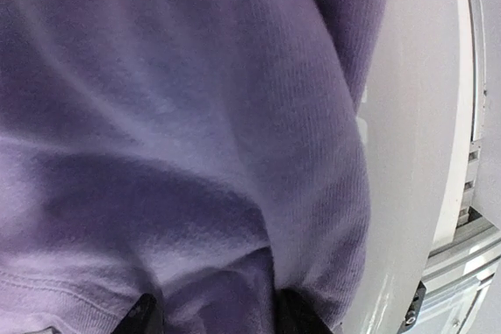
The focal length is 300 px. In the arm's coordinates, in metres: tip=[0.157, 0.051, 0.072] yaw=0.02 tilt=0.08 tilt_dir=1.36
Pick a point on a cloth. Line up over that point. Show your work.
Cloth: at (151, 137)
Spot straight below the gripper: (220, 306)
Offset right in the picture ≈ -0.018 m
Offset up in the picture ≈ 0.056 m
Picture right, in the arm's axes = (cos(yaw), sin(yaw)) = (cos(0.02), sin(0.02)) = (1.000, 0.020)
Picture up, in the arm's axes = (-sin(yaw), cos(yaw)) = (-0.020, 1.000)
Move = offset right × picture right + offset up × picture up = -0.018 × (1.000, 0.020) + 0.056 × (-0.020, 1.000) = (-0.019, 0.056) m
New position = tip + move = (0.157, 0.051) + (-0.019, 0.056) = (0.138, 0.107) m
Length of the move = √((-0.019)² + 0.056²) = 0.059 m
Lined up already (within 0.02 m)? 0.059 ≥ 0.02, so no
